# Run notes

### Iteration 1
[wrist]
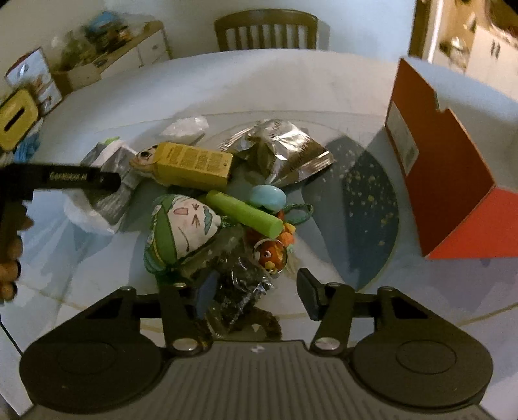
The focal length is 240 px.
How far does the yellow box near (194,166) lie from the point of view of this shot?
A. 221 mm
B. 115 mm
A

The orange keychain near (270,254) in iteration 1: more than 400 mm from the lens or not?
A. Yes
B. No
B


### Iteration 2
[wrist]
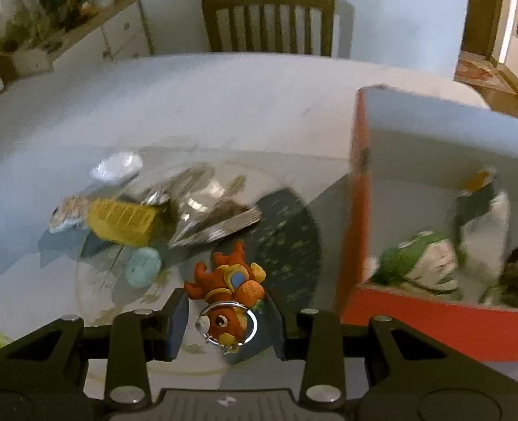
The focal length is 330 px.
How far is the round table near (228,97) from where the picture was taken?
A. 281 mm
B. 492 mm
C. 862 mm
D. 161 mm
B

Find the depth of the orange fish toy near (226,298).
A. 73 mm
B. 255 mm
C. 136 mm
C

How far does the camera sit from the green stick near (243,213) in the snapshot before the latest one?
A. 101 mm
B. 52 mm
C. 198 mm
C


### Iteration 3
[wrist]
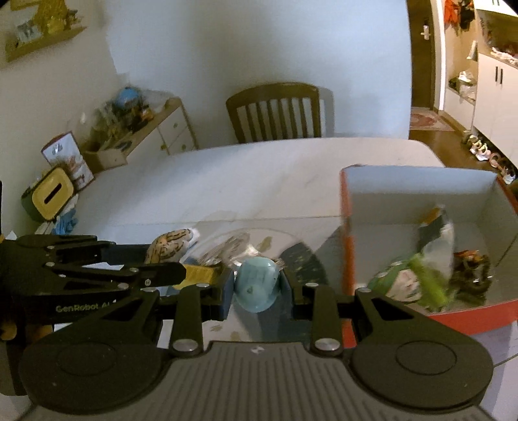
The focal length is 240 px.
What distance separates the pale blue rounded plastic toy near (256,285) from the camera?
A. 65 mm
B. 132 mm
B

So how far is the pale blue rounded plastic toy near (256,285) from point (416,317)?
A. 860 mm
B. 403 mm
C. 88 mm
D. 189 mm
C


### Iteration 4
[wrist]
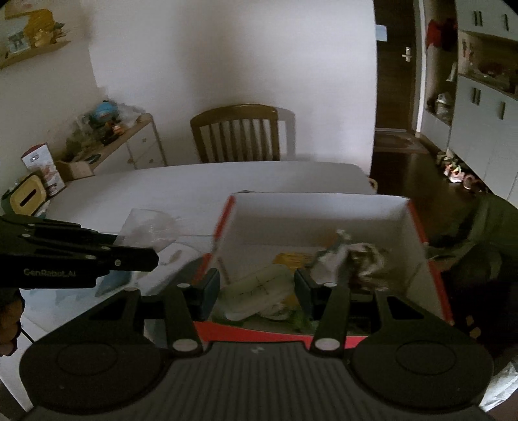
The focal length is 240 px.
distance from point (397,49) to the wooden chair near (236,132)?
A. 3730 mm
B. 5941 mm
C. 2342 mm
C

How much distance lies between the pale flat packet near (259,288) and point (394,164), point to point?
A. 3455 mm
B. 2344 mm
B

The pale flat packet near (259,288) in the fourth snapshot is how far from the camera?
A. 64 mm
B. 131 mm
B

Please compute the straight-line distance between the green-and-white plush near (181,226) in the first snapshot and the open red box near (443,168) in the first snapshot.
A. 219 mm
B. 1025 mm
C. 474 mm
A

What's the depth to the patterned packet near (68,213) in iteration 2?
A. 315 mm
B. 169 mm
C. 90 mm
A

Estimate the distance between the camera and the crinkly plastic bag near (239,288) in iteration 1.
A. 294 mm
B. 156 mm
B

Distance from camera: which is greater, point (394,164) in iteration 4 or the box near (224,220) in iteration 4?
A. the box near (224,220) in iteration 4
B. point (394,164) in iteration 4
B

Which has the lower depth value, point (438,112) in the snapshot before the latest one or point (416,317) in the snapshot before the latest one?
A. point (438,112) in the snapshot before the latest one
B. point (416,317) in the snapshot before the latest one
B

